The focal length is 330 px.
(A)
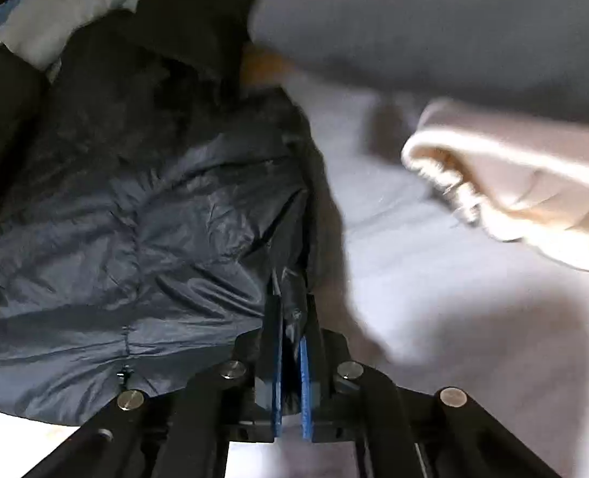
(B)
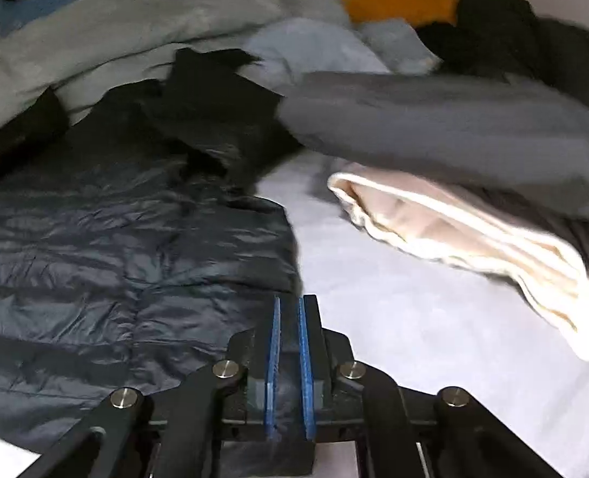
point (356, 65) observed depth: 52.6cm
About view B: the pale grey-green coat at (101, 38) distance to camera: 53.6cm
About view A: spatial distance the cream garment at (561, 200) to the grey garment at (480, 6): 9.5cm
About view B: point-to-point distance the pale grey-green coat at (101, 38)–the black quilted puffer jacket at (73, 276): 62.7cm
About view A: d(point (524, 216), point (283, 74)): 25.7cm
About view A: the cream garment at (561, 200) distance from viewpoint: 11.4cm
